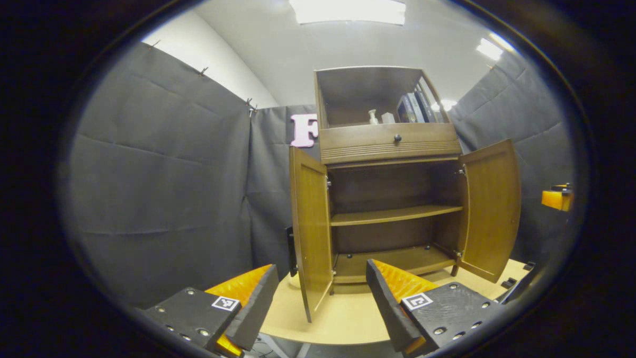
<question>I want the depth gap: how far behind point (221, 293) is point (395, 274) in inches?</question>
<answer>1.1 inches</answer>
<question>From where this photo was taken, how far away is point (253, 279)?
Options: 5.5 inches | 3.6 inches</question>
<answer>3.6 inches</answer>
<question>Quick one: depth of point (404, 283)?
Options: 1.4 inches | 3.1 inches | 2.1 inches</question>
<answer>3.1 inches</answer>
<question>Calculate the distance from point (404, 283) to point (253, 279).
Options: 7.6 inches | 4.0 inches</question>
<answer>4.0 inches</answer>
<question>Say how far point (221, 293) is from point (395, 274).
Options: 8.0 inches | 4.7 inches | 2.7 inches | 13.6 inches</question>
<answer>4.7 inches</answer>
